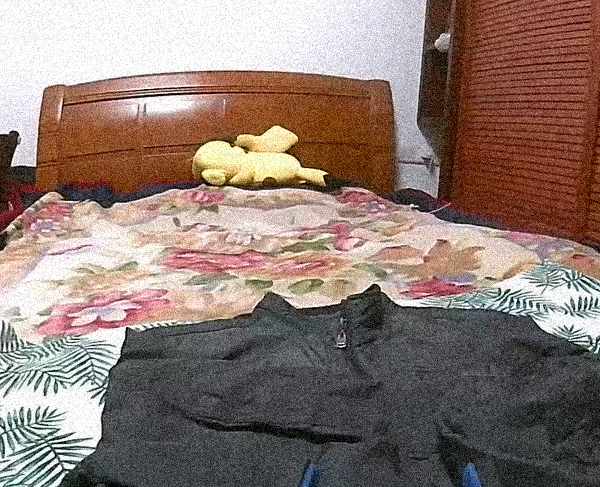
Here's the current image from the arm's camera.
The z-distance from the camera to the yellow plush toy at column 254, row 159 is 171.9 centimetres.
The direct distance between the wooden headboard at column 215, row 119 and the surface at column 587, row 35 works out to 131.8 centimetres.
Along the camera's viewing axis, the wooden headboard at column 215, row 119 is 183.2 centimetres out.
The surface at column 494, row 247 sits 89.9 centimetres from the camera.
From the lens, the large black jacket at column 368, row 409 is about 36.1 centimetres away.
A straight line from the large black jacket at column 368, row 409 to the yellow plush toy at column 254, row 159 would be 144.3 centimetres long.
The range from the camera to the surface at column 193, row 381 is 40.4 centimetres.
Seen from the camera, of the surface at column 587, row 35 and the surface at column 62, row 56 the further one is the surface at column 62, row 56.
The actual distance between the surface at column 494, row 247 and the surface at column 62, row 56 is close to 178.3 centimetres.
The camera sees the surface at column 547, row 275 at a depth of 73.7 centimetres.
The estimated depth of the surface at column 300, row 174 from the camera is 173.6 centimetres.
